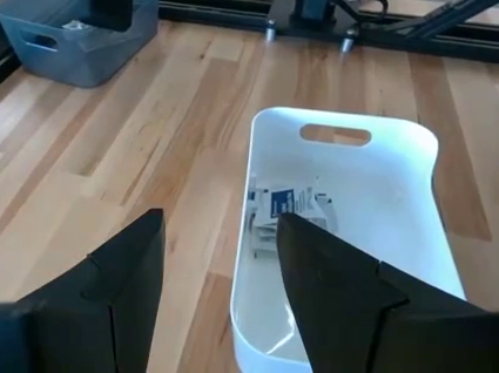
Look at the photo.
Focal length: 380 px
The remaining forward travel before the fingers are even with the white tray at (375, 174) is twenty-one centimetres.
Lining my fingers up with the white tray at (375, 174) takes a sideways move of fifteen centimetres right.
